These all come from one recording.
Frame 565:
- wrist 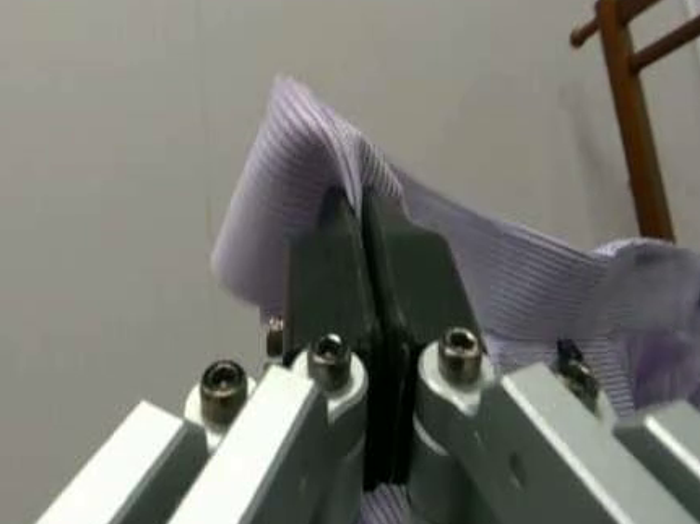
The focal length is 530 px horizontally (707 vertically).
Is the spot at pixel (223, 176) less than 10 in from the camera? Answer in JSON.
{"result": false}

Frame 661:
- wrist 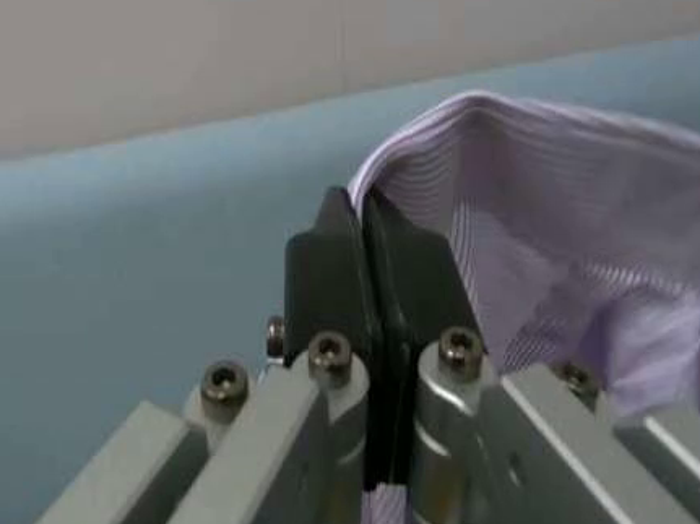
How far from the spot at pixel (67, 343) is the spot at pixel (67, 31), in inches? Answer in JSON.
{"result_in": 11.4}

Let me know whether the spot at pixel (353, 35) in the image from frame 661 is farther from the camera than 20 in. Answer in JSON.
{"result": true}

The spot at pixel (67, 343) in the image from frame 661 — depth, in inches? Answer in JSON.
{"result_in": 24.4}

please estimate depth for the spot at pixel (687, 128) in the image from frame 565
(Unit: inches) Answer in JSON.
{"result_in": 42.8}

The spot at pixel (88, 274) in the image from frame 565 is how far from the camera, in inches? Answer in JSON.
{"result_in": 26.5}

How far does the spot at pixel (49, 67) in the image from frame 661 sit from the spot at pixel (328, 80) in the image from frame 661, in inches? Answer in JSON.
{"result_in": 14.2}

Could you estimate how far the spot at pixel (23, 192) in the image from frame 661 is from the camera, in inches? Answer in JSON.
{"result_in": 22.9}

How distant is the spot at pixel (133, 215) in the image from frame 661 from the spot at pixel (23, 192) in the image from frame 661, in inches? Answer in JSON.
{"result_in": 5.3}

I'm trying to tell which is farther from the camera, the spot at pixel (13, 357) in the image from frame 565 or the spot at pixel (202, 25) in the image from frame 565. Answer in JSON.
{"result": "spot at pixel (202, 25) in the image from frame 565"}

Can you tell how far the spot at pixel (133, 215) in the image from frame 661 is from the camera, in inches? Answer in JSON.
{"result_in": 23.3}

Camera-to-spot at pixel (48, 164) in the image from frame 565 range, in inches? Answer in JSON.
{"result_in": 26.6}

